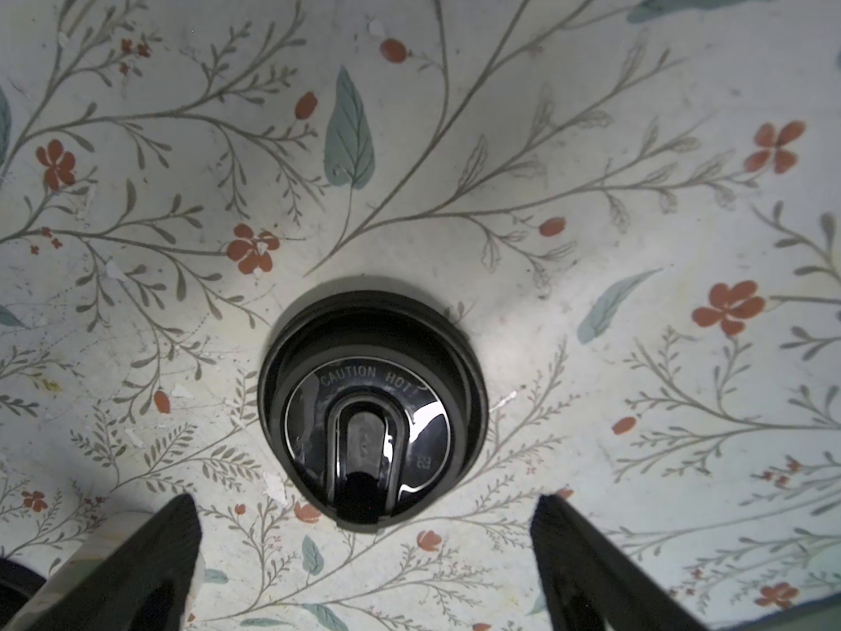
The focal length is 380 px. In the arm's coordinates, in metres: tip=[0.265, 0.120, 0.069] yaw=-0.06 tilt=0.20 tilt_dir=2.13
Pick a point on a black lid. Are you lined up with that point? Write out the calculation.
Black lid: at (370, 409)
Where the gripper would land: (388, 420)
Error right in the picture ≈ -0.006 m
Error up in the picture ≈ 0.003 m
Picture right, in the arm's axes = (cos(yaw), sin(yaw)) = (cos(-0.06), sin(-0.06)) = (0.998, -0.060)
Picture up, in the arm's axes = (-sin(yaw), cos(yaw)) = (0.060, 0.998)
Move = error right × picture right + error up × picture up = -0.006 × (0.998, -0.060) + 0.003 × (0.060, 0.998) = (-0.006, 0.003) m
New position = tip + move = (0.265, 0.120) + (-0.006, 0.003) = (0.259, 0.123) m
Distance to move = √((-0.006)² + 0.003²) = 0.007 m
Lined up (within 0.02 m)? 0.007 < 0.02, so yes
